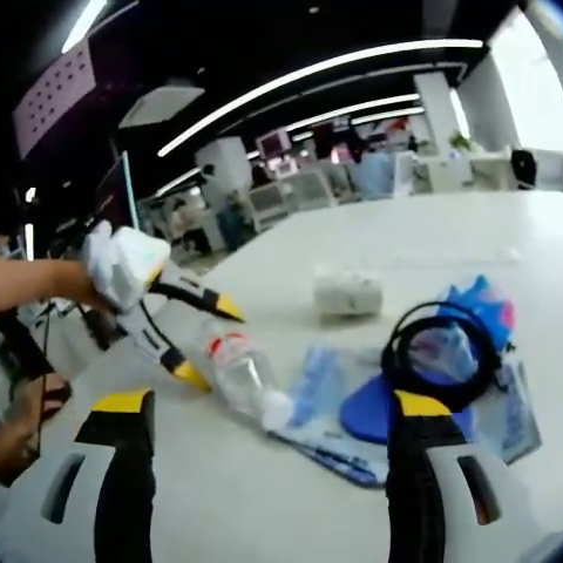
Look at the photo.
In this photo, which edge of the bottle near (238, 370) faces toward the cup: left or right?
Right
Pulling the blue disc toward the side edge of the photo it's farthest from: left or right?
Left
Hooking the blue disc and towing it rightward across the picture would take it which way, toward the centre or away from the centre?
Away from the centre
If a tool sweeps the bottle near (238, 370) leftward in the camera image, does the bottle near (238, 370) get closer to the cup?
No
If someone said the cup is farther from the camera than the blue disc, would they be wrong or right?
Right
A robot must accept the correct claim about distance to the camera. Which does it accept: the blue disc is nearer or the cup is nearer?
The blue disc is nearer
